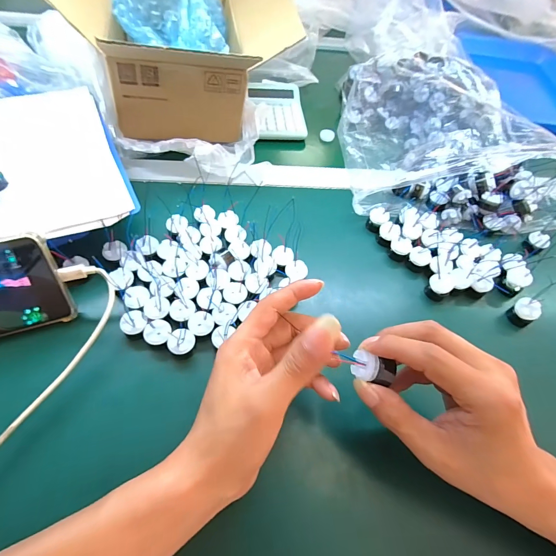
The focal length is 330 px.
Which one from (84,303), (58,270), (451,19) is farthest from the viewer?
(451,19)

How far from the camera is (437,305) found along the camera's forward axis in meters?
0.329

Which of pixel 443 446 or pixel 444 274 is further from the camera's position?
pixel 444 274

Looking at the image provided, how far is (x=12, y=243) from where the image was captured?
0.804 ft

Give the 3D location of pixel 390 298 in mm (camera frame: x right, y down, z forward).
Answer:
(113, 20, 329)

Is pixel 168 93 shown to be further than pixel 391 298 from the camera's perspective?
Yes

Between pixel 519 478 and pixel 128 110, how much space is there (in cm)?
47.8

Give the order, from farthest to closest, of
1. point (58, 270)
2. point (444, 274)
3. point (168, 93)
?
1. point (168, 93)
2. point (444, 274)
3. point (58, 270)

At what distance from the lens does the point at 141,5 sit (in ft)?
1.442

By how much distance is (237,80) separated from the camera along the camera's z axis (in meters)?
0.377

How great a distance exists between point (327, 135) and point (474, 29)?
466 millimetres

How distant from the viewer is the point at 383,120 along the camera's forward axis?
50.4 cm

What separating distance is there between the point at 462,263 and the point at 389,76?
0.336 metres

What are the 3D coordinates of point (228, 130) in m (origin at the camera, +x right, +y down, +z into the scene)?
(-0.065, -0.194, 0.429)

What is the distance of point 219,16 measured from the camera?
43.8 cm

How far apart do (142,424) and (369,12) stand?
28.44 inches

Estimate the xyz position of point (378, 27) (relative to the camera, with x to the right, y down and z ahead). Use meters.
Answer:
(0.176, -0.439, 0.572)

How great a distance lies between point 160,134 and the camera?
41.4 centimetres

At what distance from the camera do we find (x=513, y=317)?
31.6cm

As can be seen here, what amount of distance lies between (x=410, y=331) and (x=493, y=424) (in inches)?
2.49

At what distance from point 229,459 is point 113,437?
4.85 inches

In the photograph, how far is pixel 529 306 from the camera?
0.309 metres

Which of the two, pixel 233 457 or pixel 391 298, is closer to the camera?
pixel 233 457
